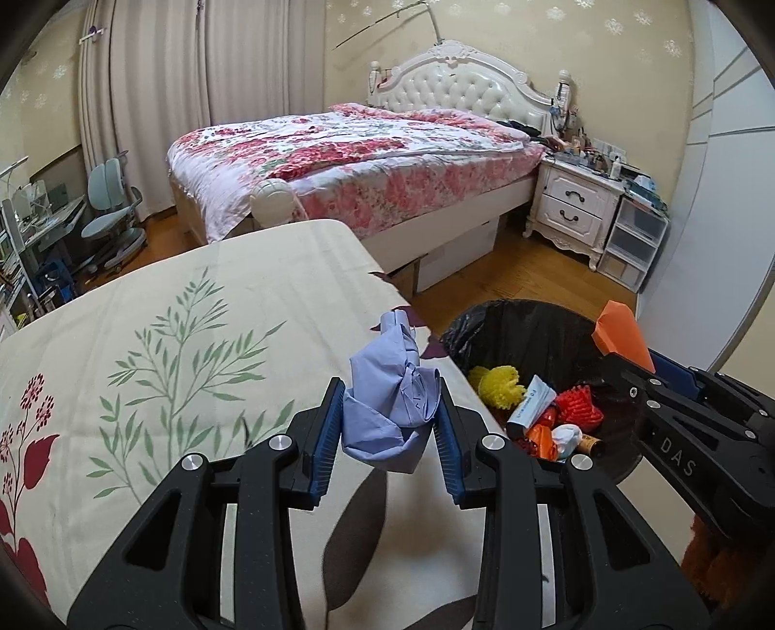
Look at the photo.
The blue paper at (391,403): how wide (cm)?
About 3.2 cm across.

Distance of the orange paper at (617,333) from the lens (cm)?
Close to 14.5 cm.

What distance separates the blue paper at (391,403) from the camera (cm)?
Maybe 10.1 cm.

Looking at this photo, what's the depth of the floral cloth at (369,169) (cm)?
70.3 cm, roughly.

